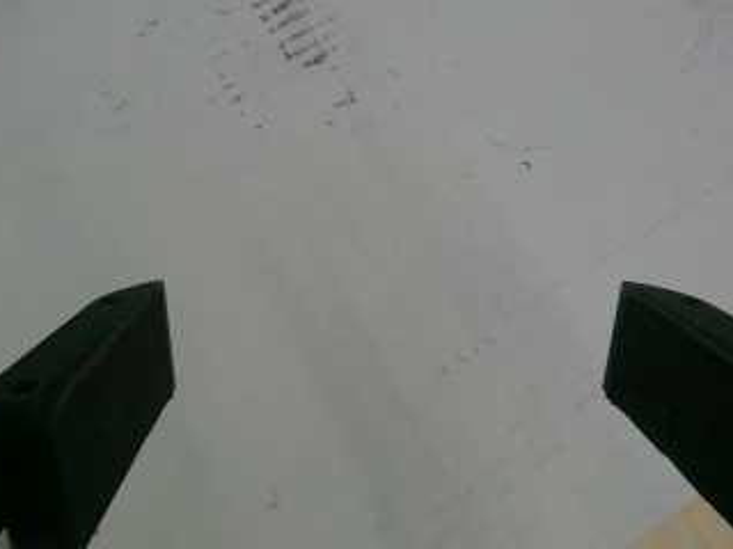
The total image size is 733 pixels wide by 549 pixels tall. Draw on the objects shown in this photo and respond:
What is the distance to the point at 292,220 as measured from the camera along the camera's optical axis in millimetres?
279

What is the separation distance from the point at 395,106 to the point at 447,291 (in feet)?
0.386

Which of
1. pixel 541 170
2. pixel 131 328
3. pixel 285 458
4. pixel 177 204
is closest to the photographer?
pixel 131 328

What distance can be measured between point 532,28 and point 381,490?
0.294 m

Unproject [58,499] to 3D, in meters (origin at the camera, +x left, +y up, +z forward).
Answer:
(0.039, -0.029, 0.061)

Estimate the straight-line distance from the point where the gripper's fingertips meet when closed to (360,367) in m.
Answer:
0.154

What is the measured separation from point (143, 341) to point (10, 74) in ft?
0.989

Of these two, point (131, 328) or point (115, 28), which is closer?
point (131, 328)

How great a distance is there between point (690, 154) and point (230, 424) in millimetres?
309

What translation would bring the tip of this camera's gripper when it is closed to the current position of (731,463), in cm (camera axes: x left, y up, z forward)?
(-4.7, -1.9, -4.3)

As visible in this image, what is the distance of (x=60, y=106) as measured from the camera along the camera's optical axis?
0.934 ft

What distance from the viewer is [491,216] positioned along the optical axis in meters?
0.288

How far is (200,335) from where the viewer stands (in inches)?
10.18

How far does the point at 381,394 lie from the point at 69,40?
284mm

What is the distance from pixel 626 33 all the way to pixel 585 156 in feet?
0.321

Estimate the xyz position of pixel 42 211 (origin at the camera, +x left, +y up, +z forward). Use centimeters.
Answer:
(18.2, 3.5, 26.8)

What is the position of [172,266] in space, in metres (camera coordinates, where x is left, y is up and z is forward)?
(0.106, 0.004, 0.266)

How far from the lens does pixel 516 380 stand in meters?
0.265

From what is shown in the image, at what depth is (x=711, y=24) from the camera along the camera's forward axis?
33.6cm

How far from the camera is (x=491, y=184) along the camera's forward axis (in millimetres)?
294

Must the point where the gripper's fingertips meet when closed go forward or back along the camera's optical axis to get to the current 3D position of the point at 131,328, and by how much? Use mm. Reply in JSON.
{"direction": "back", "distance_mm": 34}

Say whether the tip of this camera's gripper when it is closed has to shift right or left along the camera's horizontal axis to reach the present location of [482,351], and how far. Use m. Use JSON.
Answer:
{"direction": "right", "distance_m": 0.058}

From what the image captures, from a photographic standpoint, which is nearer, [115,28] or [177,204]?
[177,204]

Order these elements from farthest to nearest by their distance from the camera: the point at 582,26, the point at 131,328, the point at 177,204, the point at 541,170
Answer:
the point at 582,26
the point at 541,170
the point at 177,204
the point at 131,328

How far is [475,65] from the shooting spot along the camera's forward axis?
1.031 feet

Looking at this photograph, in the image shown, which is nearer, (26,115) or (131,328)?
(131,328)

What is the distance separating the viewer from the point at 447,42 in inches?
12.47
